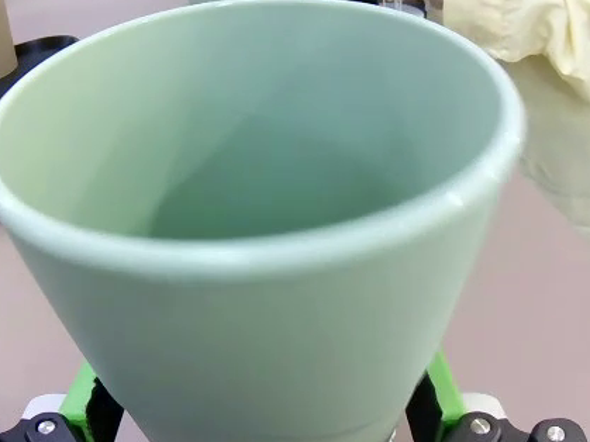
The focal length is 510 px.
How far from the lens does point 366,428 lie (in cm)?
9.2

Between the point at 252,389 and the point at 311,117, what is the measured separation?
0.221 ft

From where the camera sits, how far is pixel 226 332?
0.206 ft

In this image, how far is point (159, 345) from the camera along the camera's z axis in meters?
0.07

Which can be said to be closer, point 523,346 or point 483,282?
point 523,346

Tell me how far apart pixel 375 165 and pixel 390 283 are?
5.4cm

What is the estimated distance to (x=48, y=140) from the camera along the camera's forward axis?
8.5cm

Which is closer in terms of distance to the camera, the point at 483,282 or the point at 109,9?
the point at 483,282

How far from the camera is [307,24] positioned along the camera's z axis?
106 millimetres

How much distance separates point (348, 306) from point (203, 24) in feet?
0.24

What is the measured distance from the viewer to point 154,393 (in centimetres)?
7.6

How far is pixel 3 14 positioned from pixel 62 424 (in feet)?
1.71

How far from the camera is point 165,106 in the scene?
10.9cm

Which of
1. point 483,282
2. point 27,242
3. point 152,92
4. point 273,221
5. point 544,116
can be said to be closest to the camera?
point 27,242

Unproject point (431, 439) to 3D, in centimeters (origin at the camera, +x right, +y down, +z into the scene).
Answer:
(3.2, 5.0, 10.8)

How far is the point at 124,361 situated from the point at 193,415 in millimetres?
16

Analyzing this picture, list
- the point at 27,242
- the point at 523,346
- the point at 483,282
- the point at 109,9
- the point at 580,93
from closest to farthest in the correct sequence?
the point at 27,242, the point at 523,346, the point at 483,282, the point at 580,93, the point at 109,9

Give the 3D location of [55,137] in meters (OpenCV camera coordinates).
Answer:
(-0.045, -0.015, 0.087)

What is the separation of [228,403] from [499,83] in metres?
0.07

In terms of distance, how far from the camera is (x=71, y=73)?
8.8cm

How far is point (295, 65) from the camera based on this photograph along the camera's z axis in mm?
111

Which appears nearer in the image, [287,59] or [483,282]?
[287,59]

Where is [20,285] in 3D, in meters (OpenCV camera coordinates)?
(-0.154, 0.038, 0.258)
